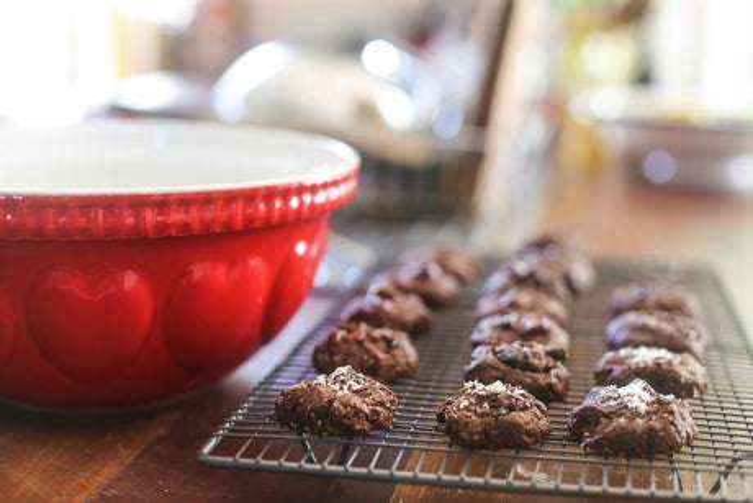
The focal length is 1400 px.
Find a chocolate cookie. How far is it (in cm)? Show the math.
Location: (632, 421)
Edge pixels: (570, 418), (694, 425)
Size in pixels = √((694 − 570)² + (425 − 418)²) = 124 px
Real size ≈ 5.7 cm
Depth = focal length × real size ÷ size in pixels = 1400 × 5.7 ÷ 124 = 64.4 cm
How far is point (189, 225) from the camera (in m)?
0.657
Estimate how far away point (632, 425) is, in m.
0.633
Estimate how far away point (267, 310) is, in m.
0.730
